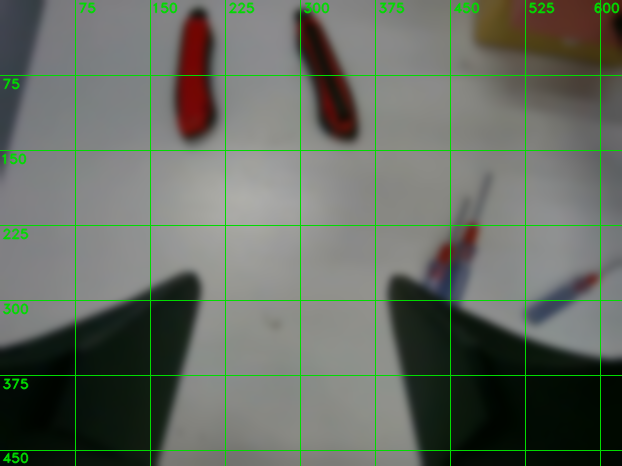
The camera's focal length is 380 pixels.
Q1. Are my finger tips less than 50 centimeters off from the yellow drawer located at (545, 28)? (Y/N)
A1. Y

